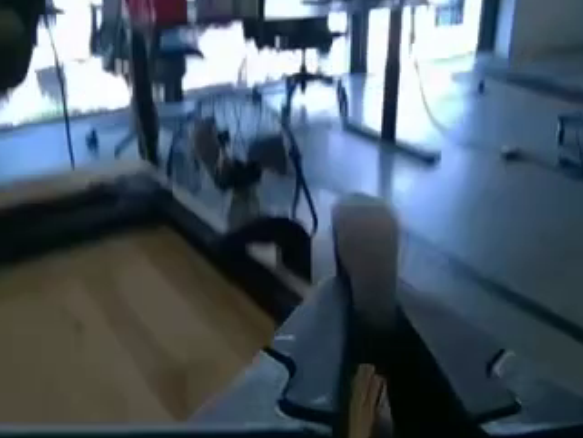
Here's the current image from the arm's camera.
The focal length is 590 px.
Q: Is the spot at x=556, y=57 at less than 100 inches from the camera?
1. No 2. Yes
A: 1
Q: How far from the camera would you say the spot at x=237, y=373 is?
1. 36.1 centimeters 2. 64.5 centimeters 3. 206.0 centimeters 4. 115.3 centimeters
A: 1
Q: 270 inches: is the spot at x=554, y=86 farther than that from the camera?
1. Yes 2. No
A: 2
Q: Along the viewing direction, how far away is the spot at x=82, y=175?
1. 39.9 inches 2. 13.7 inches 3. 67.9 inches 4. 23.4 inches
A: 4
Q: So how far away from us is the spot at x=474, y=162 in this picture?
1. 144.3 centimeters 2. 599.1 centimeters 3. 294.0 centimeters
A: 3
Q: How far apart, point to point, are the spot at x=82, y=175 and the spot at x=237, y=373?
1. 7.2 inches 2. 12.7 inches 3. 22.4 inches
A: 2
